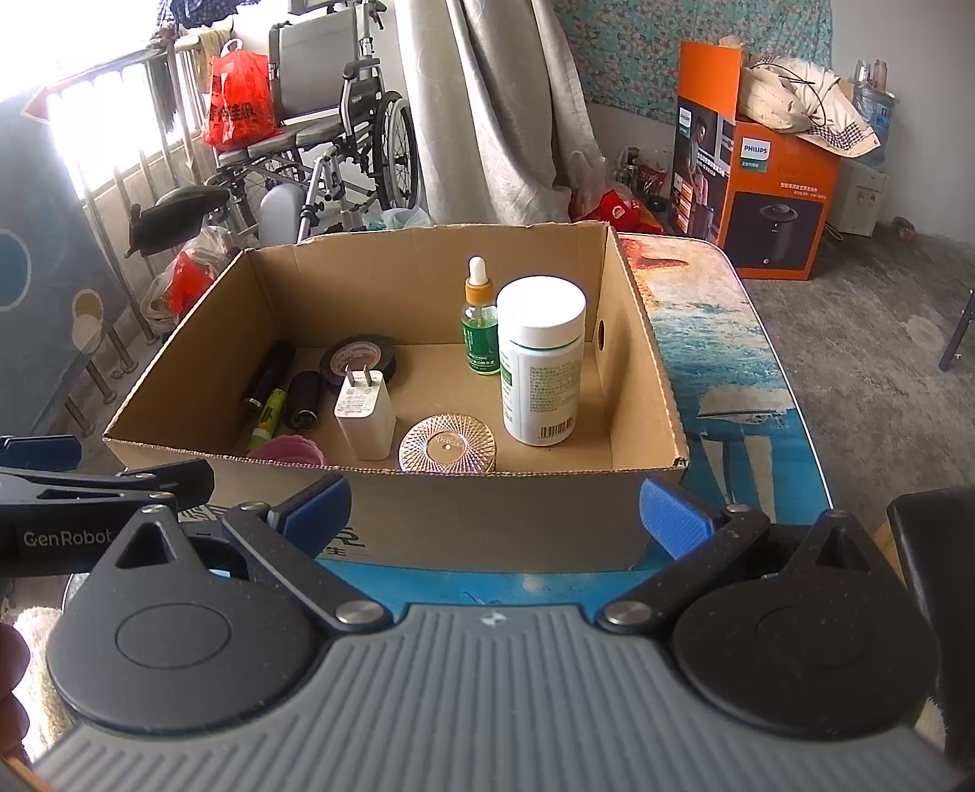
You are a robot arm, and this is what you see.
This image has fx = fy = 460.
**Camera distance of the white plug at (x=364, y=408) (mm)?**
Around 292mm.

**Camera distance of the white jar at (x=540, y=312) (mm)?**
Around 257mm.

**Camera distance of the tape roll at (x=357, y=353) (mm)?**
Around 385mm.

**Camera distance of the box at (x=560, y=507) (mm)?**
Around 189mm.

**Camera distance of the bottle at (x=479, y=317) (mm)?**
Around 341mm.

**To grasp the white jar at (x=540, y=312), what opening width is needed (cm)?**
Around 4.9cm.

